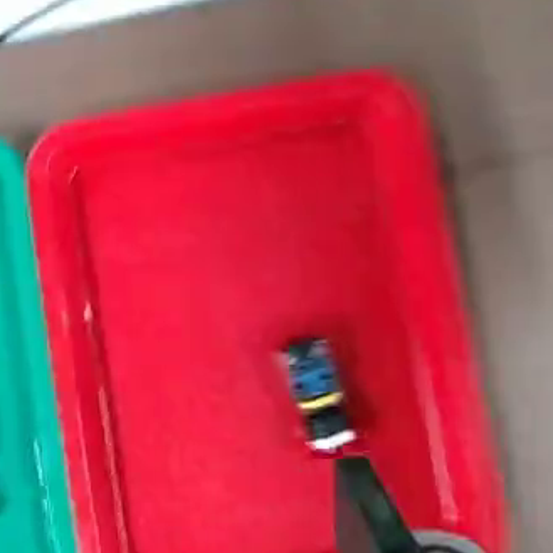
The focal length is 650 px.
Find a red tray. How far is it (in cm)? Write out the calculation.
Location: (212, 231)
Edges: (57, 391), (464, 319)
Apparent span = sqrt((464 - 57)^2 + (391 - 319)^2) = 413 px
Physical span ≈ 26.3 cm
Distance = focal length * physical span / apparent span = 650 * 26.3 / 413 = 41.4 cm
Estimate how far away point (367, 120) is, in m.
0.446
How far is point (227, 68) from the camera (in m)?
0.466
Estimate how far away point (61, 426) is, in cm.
41.7
